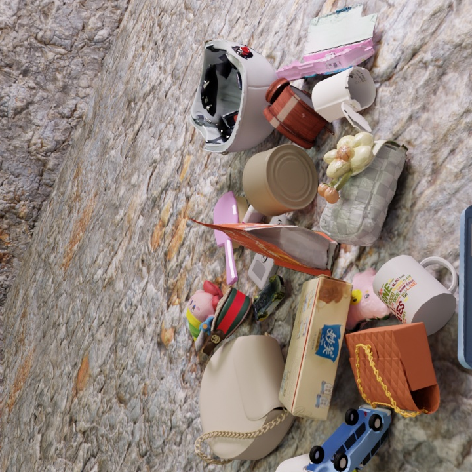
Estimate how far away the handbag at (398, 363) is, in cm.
80.7
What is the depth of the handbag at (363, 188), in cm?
95.4
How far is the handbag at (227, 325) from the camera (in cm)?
119.8
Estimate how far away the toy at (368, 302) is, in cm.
92.4
